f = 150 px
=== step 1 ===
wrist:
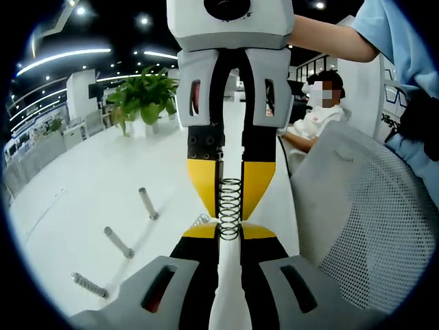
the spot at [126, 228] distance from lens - 7.2 inches
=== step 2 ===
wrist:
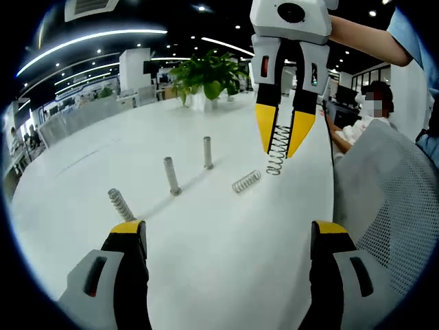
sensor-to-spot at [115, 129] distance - 19.9 inches
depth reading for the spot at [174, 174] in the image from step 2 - 7.6 inches
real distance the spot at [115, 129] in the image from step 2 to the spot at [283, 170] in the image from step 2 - 26.4 inches
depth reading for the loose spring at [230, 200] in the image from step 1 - 4.3 inches
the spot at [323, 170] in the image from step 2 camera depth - 10.3 inches
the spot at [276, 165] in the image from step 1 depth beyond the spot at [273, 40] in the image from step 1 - 11.3 inches
